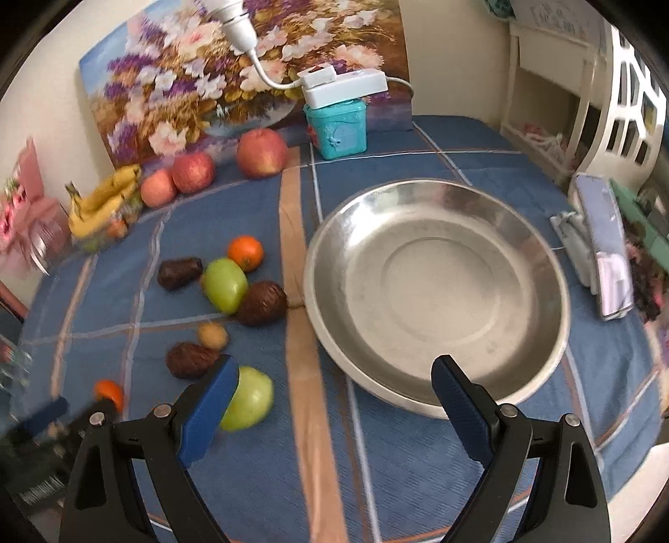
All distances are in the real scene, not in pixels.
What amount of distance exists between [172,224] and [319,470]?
36.1cm

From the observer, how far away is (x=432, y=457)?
0.139 meters

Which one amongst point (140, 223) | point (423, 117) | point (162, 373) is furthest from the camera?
point (423, 117)

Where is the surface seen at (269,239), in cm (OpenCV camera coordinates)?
(-6.8, -5.1, 26.5)

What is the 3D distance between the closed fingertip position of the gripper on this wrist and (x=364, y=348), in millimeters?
62

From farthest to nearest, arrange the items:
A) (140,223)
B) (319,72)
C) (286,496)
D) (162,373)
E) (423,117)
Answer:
(423,117), (140,223), (319,72), (162,373), (286,496)

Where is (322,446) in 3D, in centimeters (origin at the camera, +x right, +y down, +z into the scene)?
(-0.8, 11.2, 15.6)

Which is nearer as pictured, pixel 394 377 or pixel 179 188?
pixel 394 377

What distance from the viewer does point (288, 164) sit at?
0.355m

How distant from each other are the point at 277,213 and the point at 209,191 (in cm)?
15.8

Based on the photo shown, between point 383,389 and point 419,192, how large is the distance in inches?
7.97

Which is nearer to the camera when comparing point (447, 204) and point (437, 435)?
point (437, 435)

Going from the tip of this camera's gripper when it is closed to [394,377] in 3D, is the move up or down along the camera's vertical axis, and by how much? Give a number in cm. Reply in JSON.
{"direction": "down", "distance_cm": 2.7}

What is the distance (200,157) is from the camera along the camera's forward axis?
330 mm

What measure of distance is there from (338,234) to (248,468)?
21.2 centimetres

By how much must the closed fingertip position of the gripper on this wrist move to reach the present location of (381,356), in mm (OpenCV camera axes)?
(35, 16, 55)

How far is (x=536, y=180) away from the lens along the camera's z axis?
0.922 ft

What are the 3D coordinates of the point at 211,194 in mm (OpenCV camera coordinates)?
(-185, -141, 342)

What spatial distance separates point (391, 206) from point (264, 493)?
0.283m

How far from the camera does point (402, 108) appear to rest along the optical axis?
1.159 feet

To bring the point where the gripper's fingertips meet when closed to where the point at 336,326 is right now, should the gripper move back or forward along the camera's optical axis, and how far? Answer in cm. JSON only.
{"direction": "forward", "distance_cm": 5.7}

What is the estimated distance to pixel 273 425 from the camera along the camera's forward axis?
0.168 meters

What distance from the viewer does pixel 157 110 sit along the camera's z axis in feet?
0.939

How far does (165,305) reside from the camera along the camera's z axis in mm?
242

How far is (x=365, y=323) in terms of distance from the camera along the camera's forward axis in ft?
0.662

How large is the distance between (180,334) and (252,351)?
8.6 cm

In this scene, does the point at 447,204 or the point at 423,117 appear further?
the point at 423,117
